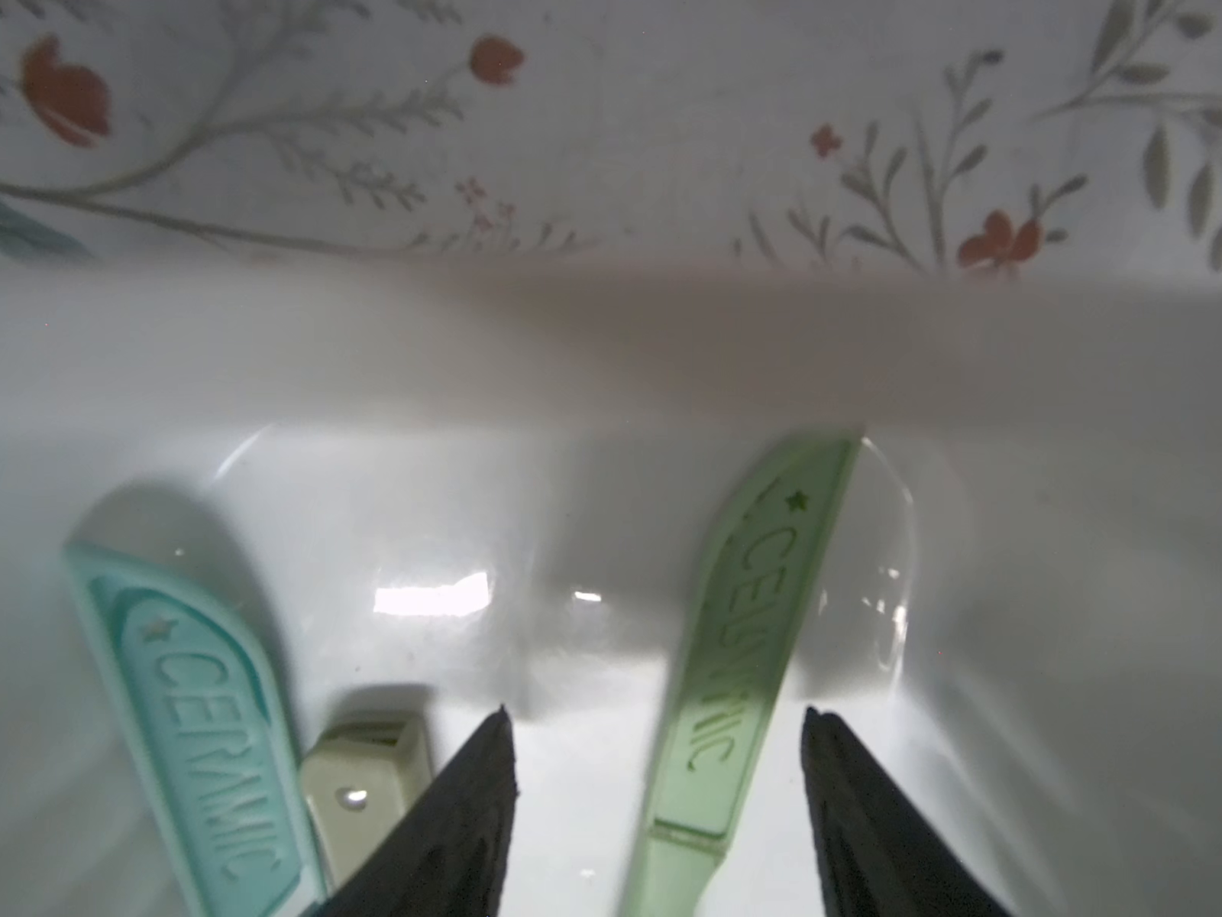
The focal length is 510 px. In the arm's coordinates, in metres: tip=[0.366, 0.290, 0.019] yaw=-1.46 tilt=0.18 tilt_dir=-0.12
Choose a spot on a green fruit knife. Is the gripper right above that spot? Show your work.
Green fruit knife: pixel (745, 634)
Where the gripper would land: (672, 727)
Error right in the image ≈ 0.013 m
Error up in the image ≈ 0.020 m
Image right, in the arm's axes = (cos(yaw), sin(yaw)) = (cos(-1.46), sin(-1.46)) = (0.111, -0.994)
Image up, in the arm's axes = (-sin(yaw), cos(yaw)) = (0.994, 0.111)
Move = error right * image right + error up * image up = 0.013 * (0.111, -0.994) + 0.020 * (0.994, 0.111) = (0.021, -0.011) m
Target = tip + move = (0.366, 0.290) + (0.021, -0.011) = (0.387, 0.279) m
Length of the move = sqrt(0.021^2 + (-0.011)^2) = 0.024 m
Lined up (within 0.02 m)? 0.024 >= 0.02, so no
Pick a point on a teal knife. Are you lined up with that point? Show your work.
Teal knife: pixel (189, 714)
Where the gripper would land: (672, 727)
Error right in the image ≈ -0.079 m
Error up in the image ≈ 0.012 m
Image right, in the arm's axes = (cos(yaw), sin(yaw)) = (cos(-1.46), sin(-1.46)) = (0.111, -0.994)
Image up, in the arm's axes = (-sin(yaw), cos(yaw)) = (0.994, 0.111)
Move = error right * image right + error up * image up = -0.079 * (0.111, -0.994) + 0.012 * (0.994, 0.111) = (0.003, 0.080) m
Target = tip + move = (0.366, 0.290) + (0.003, 0.080) = (0.369, 0.370) m
Length of the move = sqrt(0.003^2 + 0.080^2) = 0.080 m
Lined up (within 0.02 m)? 0.080 >= 0.02, so no
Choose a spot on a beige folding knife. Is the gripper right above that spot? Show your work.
Beige folding knife: pixel (372, 761)
Where the gripper would land: (672, 727)
Error right in the image ≈ -0.053 m
Error up in the image ≈ -0.001 m
Image right, in the arm's axes = (cos(yaw), sin(yaw)) = (cos(-1.46), sin(-1.46)) = (0.111, -0.994)
Image up, in the arm's axes = (-sin(yaw), cos(yaw)) = (0.994, 0.111)
Move = error right * image right + error up * image up = -0.053 * (0.111, -0.994) + (-0.001) * (0.994, 0.111) = (-0.007, 0.053) m
Target = tip + move = (0.366, 0.290) + (-0.007, 0.053) = (0.359, 0.343) m
Length of the move = sqrt((-0.007)^2 + 0.053^2) = 0.053 m
Lined up (within 0.02 m)? 0.053 >= 0.02, so no
